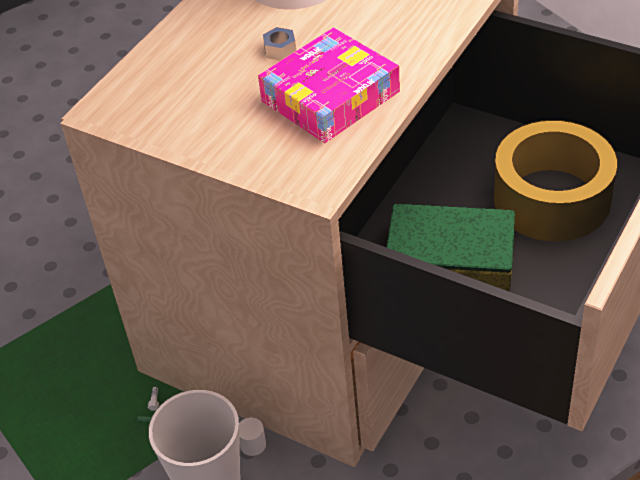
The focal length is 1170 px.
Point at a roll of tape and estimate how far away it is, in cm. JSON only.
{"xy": [558, 155], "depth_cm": 106.9}
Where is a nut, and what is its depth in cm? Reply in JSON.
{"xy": [279, 43], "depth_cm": 98.6}
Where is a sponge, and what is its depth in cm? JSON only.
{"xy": [457, 239], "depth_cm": 99.1}
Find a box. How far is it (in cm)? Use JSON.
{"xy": [329, 84], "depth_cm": 90.2}
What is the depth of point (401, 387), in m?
1.094
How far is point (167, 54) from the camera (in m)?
0.989
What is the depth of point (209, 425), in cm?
105.4
